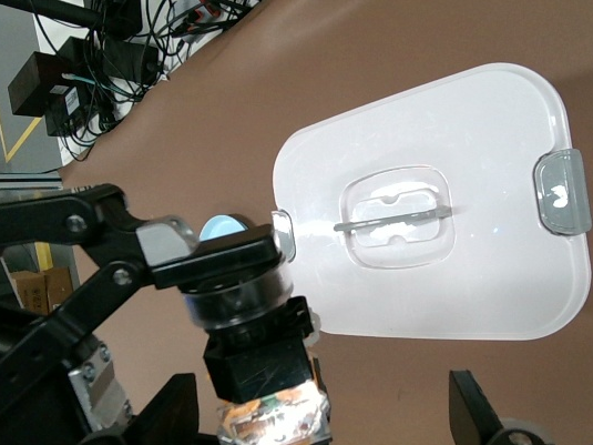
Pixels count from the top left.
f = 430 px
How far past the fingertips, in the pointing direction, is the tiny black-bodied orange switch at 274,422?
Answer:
approximately 2.6 centimeters
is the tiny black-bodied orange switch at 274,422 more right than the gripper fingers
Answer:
no
